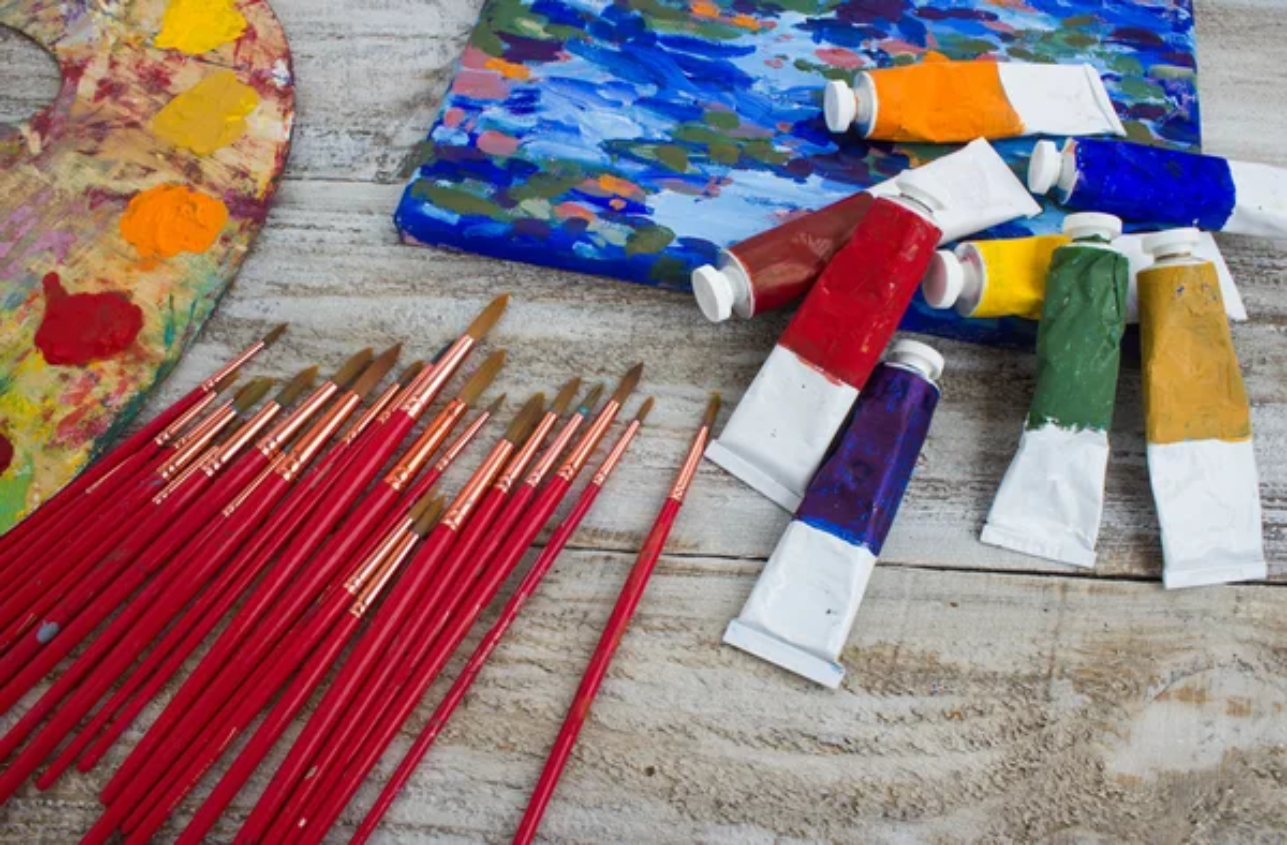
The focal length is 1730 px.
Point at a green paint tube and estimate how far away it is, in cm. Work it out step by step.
Location: (1069, 404)
Endpoints: (1043, 554), (1103, 215)
Apparent span = sqrt((1103 - 1043)^2 + (554 - 215)^2) = 344 px
Real span: about 9.6 cm
Depth = focal length * real span / apparent span = 1730 * 9.6 / 344 = 48.3 cm
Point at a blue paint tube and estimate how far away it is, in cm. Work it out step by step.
Location: (841, 522)
Endpoints: (777, 663), (927, 346)
Apparent span = sqrt((927 - 777)^2 + (663 - 346)^2) = 351 px
Real span: about 9.4 cm
Depth = focal length * real span / apparent span = 1730 * 9.4 / 351 = 46.3 cm
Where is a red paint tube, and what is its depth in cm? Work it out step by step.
Location: (831, 346)
Endpoints: (749, 483), (934, 179)
Apparent span = sqrt((934 - 749)^2 + (483 - 179)^2) = 356 px
Real span: about 10.0 cm
Depth = focal length * real span / apparent span = 1730 * 10.0 / 356 = 48.6 cm
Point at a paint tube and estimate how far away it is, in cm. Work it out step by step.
Location: (1195, 423)
Endpoints: (1174, 230), (1217, 582)
Apparent span = sqrt((1217 - 1174)^2 + (582 - 230)^2) = 355 px
Real span: about 9.8 cm
Depth = focal length * real span / apparent span = 1730 * 9.8 / 355 = 47.8 cm
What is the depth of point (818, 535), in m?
0.463
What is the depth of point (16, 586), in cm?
45.3
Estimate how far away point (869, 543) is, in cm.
46.1
